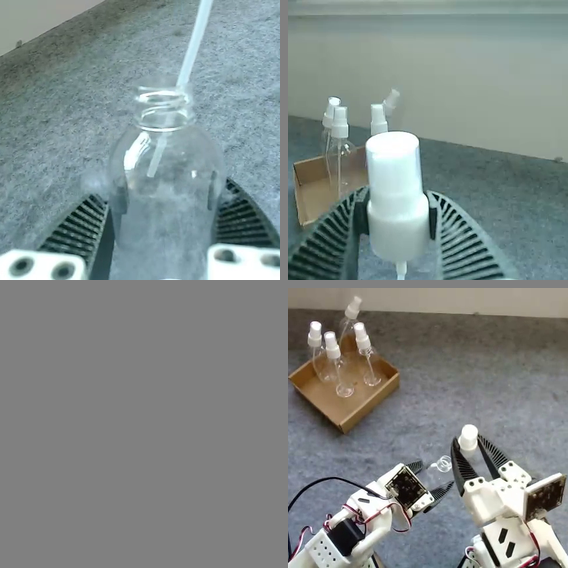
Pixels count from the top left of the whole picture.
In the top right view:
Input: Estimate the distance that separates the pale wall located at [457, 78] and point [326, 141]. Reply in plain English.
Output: It comes to 245 mm.
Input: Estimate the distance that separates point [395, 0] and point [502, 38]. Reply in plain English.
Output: It comes to 176 mm.
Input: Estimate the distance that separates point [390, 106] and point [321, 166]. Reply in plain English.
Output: It comes to 152 mm.
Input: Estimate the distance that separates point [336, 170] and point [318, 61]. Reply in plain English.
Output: It comes to 319 mm.
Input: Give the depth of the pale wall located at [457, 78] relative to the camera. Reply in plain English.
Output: Roughly 518 mm.
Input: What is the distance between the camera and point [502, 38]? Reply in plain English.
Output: I'd say 460 mm.
